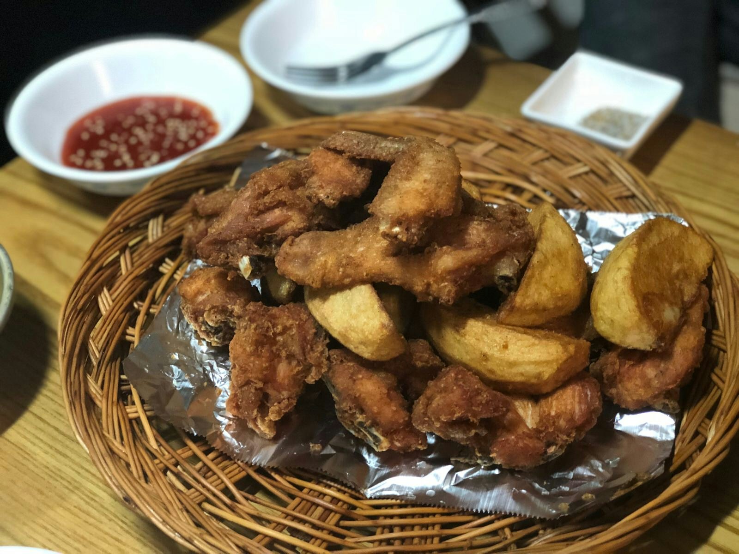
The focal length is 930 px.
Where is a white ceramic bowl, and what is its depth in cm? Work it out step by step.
Location: (120, 82)
Opposite edges: (5, 129), (245, 71)
Span in pixels = √((245 - 5)² + (129 - 71)²) = 247 px
Physical span ≈ 15.3 cm
Depth = focal length × physical span / span in pixels = 930 × 15.3 / 247 = 57.6 cm
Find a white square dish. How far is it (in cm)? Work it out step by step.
Location: (602, 93)
Opposite edges: (530, 96), (676, 99)
Span in pixels = √((676 - 530)² + (99 - 96)²) = 146 px
Physical span ≈ 9.0 cm
Depth = focal length × physical span / span in pixels = 930 × 9.0 / 146 = 57.3 cm
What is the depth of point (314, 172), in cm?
38.2
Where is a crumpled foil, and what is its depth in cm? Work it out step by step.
Location: (390, 473)
Opposite edges: (132, 385), (669, 451)
Span in pixels = √((669 - 132)² + (451 - 385)²) = 541 px
Physical span ≈ 22.8 cm
Depth = focal length × physical span / span in pixels = 930 × 22.8 / 541 = 39.2 cm
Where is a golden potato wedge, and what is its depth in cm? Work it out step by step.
Location: (503, 349)
Opposite edges: (422, 322), (580, 371)
Span in pixels = √((580 - 422)² + (371 - 322)²) = 165 px
Physical span ≈ 6.5 cm
Depth = focal length × physical span / span in pixels = 930 × 6.5 / 165 = 36.6 cm
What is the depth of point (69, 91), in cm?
57.0
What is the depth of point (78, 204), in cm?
52.7
